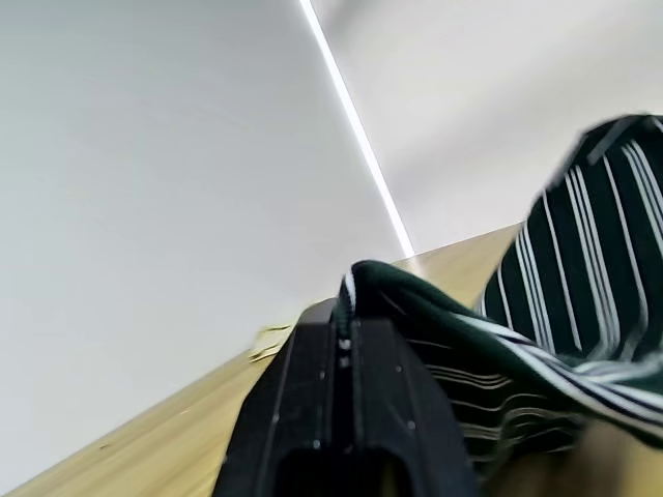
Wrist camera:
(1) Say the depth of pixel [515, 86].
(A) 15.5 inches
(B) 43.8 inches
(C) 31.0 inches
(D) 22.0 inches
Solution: C
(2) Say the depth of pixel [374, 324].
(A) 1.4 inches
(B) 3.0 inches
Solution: B
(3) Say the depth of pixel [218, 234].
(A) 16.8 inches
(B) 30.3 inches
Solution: B
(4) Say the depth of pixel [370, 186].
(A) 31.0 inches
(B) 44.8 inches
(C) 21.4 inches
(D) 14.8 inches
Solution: B
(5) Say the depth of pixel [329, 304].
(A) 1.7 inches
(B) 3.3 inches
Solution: B
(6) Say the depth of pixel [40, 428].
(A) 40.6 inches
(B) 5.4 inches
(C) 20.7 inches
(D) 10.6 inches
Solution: C
